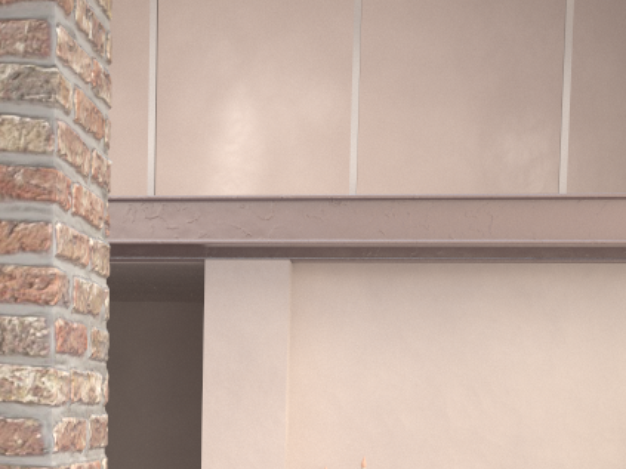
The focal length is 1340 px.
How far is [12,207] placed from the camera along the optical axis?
2172 mm

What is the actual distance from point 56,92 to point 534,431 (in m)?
4.58

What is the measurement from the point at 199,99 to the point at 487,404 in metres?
3.10

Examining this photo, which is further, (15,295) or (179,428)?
(179,428)

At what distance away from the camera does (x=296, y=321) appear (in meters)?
6.53

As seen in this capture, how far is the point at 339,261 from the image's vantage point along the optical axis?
21.3ft

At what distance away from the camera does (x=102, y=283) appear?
2.51 meters

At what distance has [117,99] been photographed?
8.61 m

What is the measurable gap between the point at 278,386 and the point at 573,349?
1.39 m

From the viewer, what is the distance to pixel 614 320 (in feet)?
21.1

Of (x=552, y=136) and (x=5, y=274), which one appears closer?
(x=5, y=274)

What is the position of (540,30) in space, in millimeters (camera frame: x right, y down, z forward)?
(1327, -1157, 8467)

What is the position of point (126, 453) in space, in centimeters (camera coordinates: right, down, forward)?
(-125, 145, 891)

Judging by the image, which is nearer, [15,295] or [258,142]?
[15,295]

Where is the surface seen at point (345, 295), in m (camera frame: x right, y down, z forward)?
(0.15, 0.29, 6.53)

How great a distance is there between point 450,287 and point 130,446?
3267 millimetres

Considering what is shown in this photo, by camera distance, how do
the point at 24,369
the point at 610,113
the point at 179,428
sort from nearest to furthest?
the point at 24,369 → the point at 610,113 → the point at 179,428

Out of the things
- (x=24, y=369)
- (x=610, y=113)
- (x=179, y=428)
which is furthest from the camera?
(x=179, y=428)

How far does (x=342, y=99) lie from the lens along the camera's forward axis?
27.9 ft

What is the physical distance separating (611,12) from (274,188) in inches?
86.6

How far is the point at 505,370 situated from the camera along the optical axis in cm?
643

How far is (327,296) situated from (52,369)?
4430mm

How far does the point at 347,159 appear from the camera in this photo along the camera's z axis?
846 centimetres
